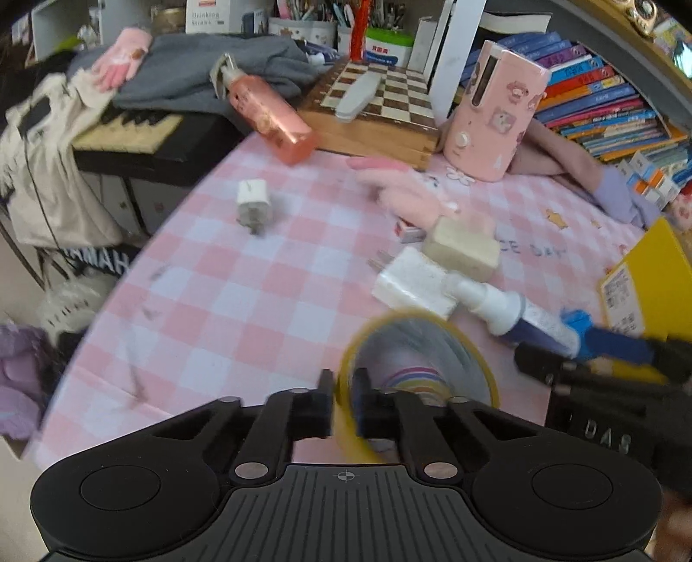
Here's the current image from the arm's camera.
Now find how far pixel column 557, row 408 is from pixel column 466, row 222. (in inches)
6.9 inches

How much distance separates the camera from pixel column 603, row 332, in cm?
17.5 centimetres

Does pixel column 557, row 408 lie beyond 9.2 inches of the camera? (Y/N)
N

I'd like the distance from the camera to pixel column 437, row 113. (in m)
0.425 metres

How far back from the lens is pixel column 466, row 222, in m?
0.246 metres

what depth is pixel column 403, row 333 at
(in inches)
6.0 inches

